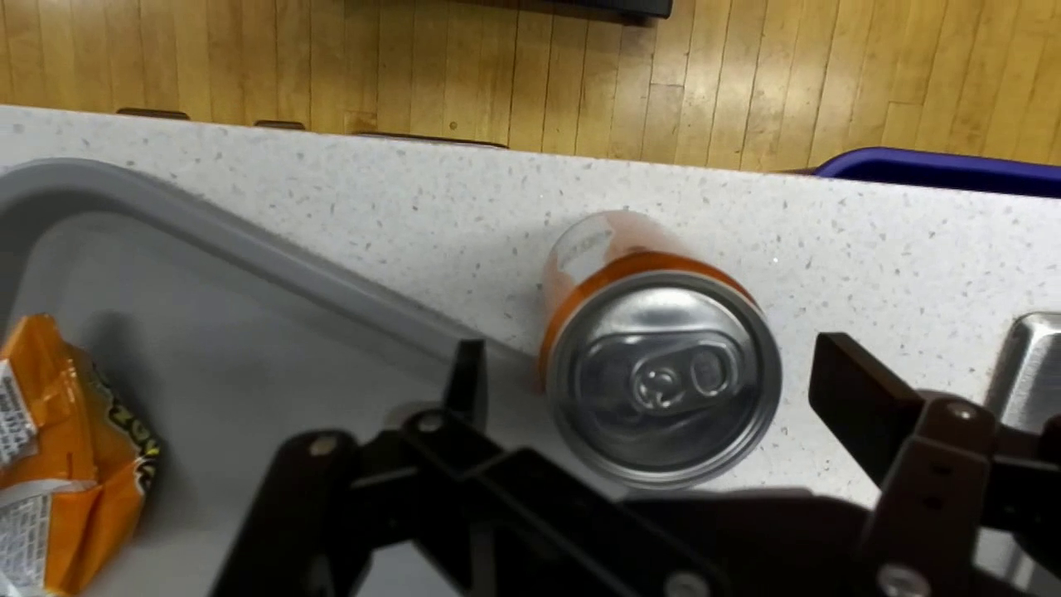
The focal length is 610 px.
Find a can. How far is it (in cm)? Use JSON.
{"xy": [661, 357], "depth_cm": 14.3}
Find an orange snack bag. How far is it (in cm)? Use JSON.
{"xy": [79, 448], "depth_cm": 21.9}
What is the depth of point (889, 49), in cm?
111.7
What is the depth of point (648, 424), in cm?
14.5
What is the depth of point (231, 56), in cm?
107.6
